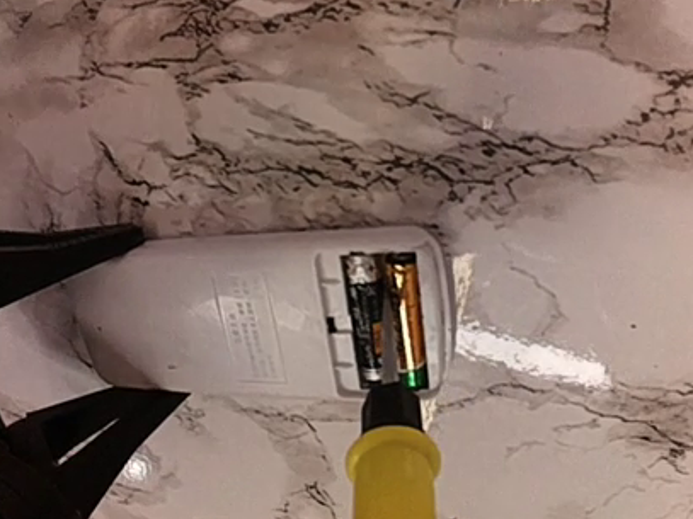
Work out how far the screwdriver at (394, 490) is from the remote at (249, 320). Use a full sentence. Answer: The screwdriver at (394, 490) and the remote at (249, 320) sit about 9.5 centimetres from each other.
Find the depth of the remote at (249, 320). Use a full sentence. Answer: Measured from the camera, the remote at (249, 320) is 18.0 centimetres away.
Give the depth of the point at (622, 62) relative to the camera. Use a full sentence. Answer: Seen from the camera, the point at (622, 62) lies at a depth of 13.7 centimetres.
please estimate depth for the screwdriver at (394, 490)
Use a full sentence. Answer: Relative to the camera, the screwdriver at (394, 490) sits at a depth of 9.6 centimetres.
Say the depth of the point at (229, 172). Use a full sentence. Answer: The point at (229, 172) has a depth from the camera of 18.3 centimetres.
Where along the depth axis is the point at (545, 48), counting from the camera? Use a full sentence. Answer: The range from the camera to the point at (545, 48) is 14.2 centimetres.
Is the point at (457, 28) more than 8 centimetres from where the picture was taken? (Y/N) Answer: Y
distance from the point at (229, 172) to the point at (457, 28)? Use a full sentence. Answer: The vector from the point at (229, 172) to the point at (457, 28) has a length of 8.3 centimetres.
